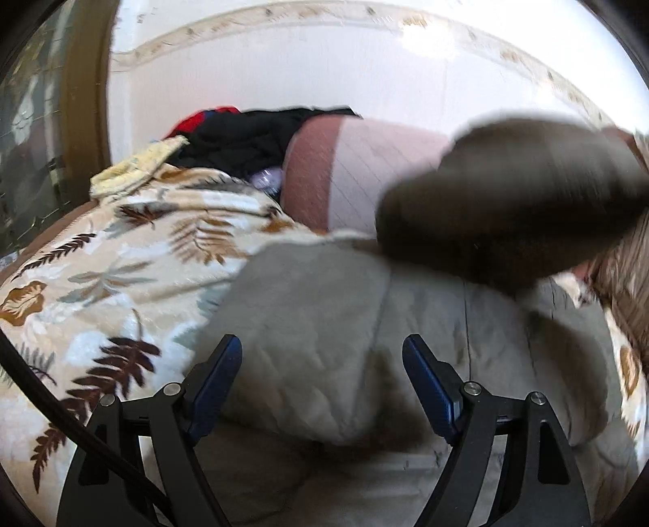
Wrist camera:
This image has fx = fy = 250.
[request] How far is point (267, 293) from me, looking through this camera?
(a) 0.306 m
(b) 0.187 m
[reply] (b) 0.187 m
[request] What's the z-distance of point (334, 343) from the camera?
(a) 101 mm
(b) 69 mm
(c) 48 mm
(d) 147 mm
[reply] (d) 147 mm
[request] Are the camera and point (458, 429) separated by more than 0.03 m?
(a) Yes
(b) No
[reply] (a) Yes
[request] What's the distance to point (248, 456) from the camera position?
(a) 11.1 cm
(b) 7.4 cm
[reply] (a) 11.1 cm
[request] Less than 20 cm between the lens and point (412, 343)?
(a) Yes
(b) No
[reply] (a) Yes
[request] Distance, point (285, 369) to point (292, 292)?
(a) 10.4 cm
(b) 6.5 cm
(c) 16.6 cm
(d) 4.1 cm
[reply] (b) 6.5 cm
